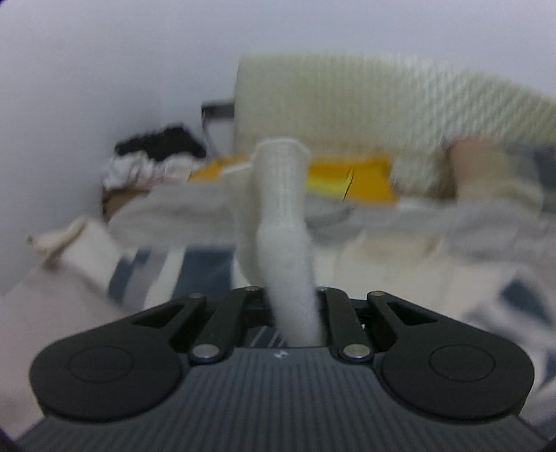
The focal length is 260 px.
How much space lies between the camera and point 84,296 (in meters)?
0.290

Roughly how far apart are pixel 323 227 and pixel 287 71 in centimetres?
68.2

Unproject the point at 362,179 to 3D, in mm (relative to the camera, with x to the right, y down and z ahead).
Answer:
(236, -103, 726)

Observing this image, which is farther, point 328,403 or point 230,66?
point 230,66

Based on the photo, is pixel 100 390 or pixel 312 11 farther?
pixel 312 11

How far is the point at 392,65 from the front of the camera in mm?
767

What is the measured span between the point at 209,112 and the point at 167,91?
294 mm

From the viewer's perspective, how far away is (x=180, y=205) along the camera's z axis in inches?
22.57

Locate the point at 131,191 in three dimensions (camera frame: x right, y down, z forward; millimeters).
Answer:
(-560, -87, 835)

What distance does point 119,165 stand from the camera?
813 mm

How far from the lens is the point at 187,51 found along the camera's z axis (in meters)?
1.007

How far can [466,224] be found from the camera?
478mm

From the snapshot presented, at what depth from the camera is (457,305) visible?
268 mm

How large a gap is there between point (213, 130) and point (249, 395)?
3.887 ft

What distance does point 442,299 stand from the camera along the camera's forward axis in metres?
0.295

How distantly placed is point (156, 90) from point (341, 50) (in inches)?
36.17

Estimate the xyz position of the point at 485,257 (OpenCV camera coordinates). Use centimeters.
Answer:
(40.3, 8.6, 38.4)

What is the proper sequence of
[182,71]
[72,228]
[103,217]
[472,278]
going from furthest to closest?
[182,71]
[103,217]
[72,228]
[472,278]

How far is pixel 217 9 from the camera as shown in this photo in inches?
35.37

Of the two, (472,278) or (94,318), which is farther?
(472,278)

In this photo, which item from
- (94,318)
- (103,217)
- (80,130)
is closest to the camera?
(94,318)

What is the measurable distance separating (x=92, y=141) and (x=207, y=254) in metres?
0.832

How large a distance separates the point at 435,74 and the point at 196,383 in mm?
1058
